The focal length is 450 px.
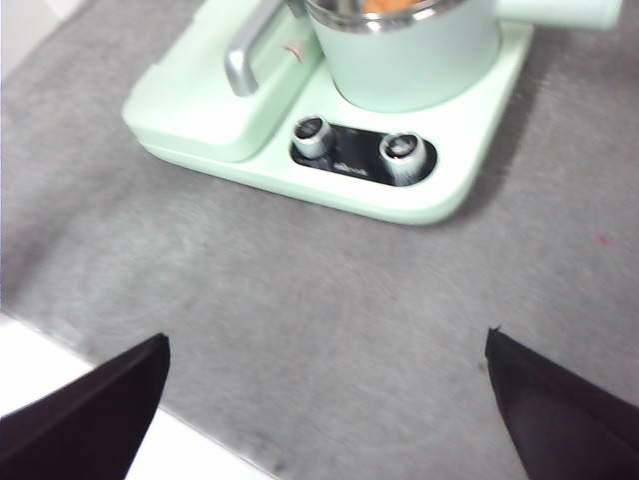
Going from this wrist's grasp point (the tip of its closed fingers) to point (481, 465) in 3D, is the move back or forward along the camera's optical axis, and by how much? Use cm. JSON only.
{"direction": "forward", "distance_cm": 16.4}

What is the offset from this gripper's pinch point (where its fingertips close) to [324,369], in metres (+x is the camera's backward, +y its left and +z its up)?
(-0.226, 0.003, -0.072)

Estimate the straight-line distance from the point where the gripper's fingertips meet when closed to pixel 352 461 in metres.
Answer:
0.224

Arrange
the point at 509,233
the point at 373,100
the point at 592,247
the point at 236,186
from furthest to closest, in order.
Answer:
1. the point at 236,186
2. the point at 373,100
3. the point at 509,233
4. the point at 592,247

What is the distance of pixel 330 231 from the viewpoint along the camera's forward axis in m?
0.415

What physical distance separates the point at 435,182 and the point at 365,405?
0.173 metres

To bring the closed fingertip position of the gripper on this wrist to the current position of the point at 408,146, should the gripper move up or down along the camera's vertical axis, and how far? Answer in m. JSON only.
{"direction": "up", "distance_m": 0.100}

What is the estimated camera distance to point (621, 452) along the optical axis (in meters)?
0.073

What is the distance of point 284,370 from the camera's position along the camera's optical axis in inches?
14.10

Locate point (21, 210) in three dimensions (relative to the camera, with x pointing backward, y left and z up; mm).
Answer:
(-571, 387, 35)

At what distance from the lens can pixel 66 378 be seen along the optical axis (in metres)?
0.418

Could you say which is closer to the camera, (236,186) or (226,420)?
(226,420)

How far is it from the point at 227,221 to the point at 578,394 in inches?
15.93

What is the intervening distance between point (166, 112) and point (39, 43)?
576 millimetres

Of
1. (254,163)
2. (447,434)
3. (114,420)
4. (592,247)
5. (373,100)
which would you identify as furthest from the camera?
(254,163)

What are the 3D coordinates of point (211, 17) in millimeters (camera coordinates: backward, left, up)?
(-504, 130, 246)

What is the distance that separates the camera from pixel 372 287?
372 mm

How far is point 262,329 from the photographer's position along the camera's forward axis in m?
0.383

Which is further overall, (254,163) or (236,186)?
(236,186)

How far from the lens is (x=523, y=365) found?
0.329ft

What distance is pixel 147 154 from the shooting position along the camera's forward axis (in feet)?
1.821

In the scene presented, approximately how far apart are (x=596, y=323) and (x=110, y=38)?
79.2cm

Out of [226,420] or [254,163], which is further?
[254,163]

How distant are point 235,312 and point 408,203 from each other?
18.1cm

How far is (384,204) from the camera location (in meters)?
0.349

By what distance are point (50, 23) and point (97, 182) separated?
1.562 ft

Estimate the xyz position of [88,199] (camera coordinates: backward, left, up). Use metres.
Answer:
(-0.544, 0.287, 0.047)
